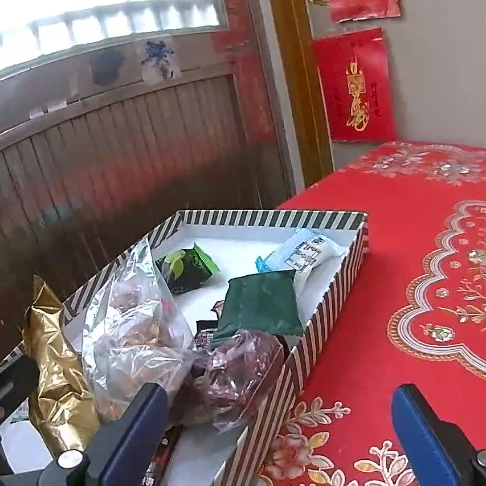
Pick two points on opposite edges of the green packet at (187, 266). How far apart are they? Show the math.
Actual span ≈ 3.9 cm
Edge pixels: (178, 249), (198, 287)
Apparent span = √((198 - 178)² + (287 - 249)²) = 43 px
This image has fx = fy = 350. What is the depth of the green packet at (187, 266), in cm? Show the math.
Distance = focal length · actual span / apparent span = 350 · 3.9 / 43 = 31.7 cm
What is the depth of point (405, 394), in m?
0.103
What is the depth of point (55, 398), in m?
0.162
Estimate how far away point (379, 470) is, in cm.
15.5
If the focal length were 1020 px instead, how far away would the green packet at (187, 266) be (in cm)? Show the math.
Distance = focal length · actual span / apparent span = 1020 · 3.9 / 43 = 92.5 cm
